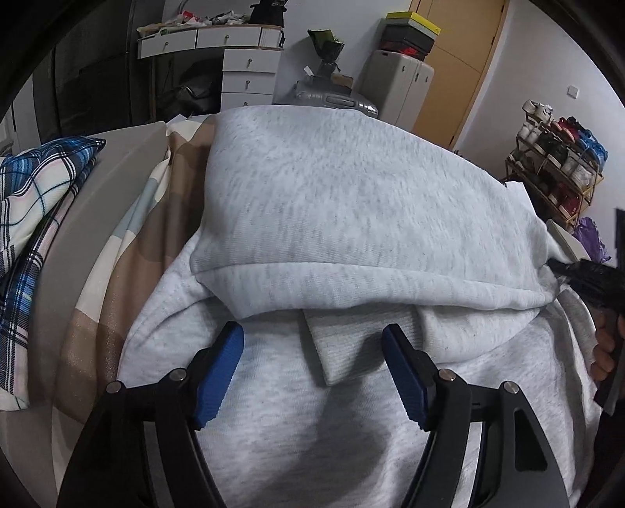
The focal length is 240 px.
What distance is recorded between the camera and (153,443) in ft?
0.21

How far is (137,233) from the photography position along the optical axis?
0.13 m

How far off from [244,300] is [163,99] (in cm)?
194.6

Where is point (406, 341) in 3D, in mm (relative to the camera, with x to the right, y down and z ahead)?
(38, 30, 91)

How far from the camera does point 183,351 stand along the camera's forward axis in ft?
0.31

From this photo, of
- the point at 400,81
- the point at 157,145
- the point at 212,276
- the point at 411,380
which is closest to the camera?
the point at 411,380

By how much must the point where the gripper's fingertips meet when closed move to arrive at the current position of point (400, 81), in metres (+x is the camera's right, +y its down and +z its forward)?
(0.574, -1.275, 1.028)

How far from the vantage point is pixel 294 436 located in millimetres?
86

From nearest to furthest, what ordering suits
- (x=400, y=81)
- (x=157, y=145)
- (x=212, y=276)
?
1. (x=212, y=276)
2. (x=157, y=145)
3. (x=400, y=81)

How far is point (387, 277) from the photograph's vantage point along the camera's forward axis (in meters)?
0.10

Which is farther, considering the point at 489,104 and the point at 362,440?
the point at 489,104

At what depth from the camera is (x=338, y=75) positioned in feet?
4.33

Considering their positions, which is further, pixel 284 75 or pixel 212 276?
pixel 284 75

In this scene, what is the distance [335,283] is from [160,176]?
0.588ft

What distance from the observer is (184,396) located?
0.06 m

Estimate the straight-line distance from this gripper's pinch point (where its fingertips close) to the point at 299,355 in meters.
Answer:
0.02

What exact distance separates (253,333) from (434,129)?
8.433 ft

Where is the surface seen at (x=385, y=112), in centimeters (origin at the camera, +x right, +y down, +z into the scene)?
(49.5, -107.0, 134.4)

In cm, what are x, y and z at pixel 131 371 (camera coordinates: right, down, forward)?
(-8.3, 4.7, 8.1)

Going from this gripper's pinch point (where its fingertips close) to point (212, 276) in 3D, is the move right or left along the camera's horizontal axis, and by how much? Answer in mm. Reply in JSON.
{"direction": "left", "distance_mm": 43}

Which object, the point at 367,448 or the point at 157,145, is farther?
the point at 157,145

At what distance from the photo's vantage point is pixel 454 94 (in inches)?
60.19

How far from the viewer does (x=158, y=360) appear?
0.288 ft

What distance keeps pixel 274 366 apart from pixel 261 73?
164.2cm

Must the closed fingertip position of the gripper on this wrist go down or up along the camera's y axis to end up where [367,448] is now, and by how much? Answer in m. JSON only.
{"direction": "down", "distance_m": 0.047}

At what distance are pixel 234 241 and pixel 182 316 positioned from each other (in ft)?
0.15

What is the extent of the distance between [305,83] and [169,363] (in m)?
1.66
